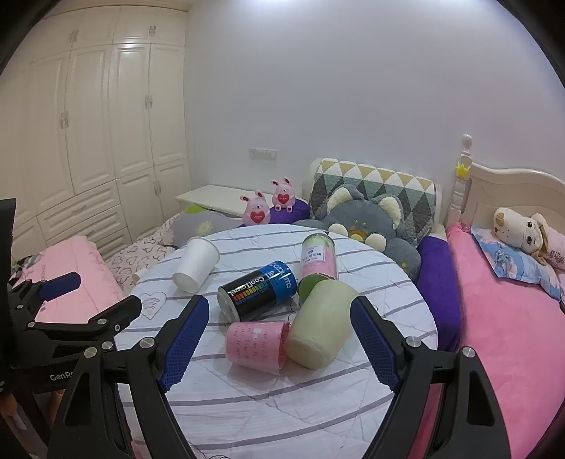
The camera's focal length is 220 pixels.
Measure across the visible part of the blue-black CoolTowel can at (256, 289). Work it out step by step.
Physical size ≈ 5.8 cm
Edge pixels: (249, 274), (266, 310)
Apparent size = sqrt((266 - 249)^2 + (310 - 274)^2) = 40 px
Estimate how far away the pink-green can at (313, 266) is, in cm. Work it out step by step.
Physical size ≈ 5.7 cm
Edge pixels: (300, 265), (336, 269)
Apparent size = sqrt((336 - 300)^2 + (269 - 265)^2) = 36 px
Distance = focal length * physical size / apparent size = 220 * 5.7 / 36 = 34.8 cm
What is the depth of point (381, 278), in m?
0.387
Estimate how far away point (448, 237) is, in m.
0.853
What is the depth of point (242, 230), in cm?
56.2
